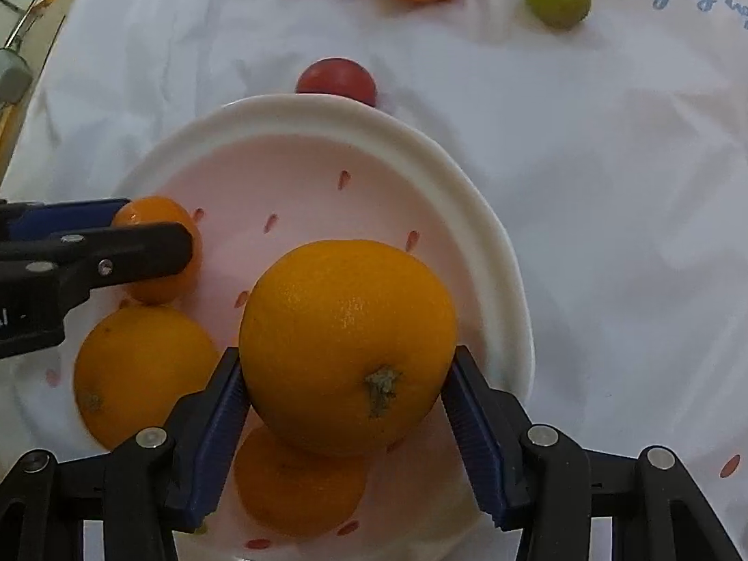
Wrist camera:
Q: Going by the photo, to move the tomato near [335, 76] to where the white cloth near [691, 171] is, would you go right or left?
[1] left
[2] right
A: 2
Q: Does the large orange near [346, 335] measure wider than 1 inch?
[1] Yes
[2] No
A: 1
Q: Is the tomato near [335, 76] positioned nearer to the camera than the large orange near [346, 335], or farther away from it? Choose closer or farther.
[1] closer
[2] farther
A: 2
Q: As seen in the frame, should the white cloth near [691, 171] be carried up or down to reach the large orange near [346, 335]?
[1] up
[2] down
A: 2
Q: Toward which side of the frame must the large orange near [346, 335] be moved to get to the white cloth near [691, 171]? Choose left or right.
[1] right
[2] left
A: 1
